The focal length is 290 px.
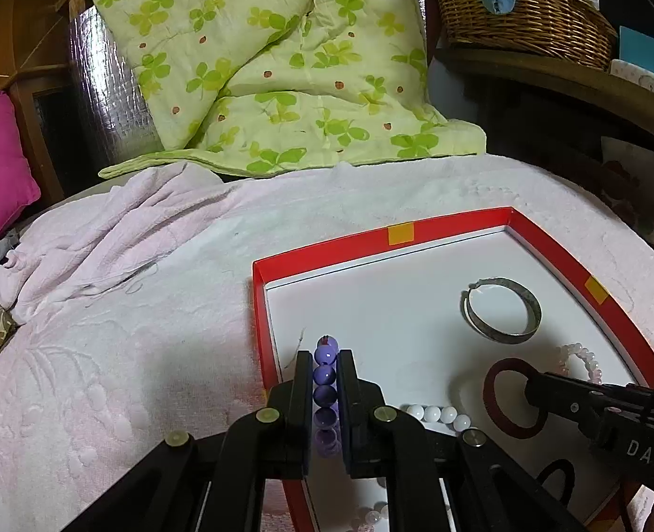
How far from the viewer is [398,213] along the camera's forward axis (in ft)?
1.046

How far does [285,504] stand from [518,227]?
1.012 ft

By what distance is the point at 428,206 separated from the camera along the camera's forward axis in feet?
1.083

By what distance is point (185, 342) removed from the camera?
20.0 cm

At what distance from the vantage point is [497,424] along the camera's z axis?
0.122 meters

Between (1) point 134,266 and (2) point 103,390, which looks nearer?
(2) point 103,390

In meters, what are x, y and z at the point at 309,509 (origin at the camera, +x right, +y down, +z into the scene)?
(-0.008, 0.114, 0.101)

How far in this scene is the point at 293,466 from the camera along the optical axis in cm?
6.0

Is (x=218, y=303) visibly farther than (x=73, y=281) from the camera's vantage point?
No

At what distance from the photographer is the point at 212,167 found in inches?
17.97

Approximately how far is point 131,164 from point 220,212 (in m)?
0.263

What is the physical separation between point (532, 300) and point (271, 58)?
0.689m

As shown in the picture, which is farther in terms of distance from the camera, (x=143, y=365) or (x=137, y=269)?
(x=137, y=269)

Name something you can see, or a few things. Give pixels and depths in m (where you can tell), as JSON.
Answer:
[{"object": "pink-blanketed bed", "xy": [131, 338], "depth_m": 0.209}, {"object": "purple beaded bracelet", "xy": [325, 376]}]

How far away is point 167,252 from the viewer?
329mm

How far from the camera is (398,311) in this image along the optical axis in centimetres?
19.8

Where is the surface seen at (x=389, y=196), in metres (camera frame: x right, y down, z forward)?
(0.079, -0.088, 0.355)

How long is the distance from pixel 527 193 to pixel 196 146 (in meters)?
0.700
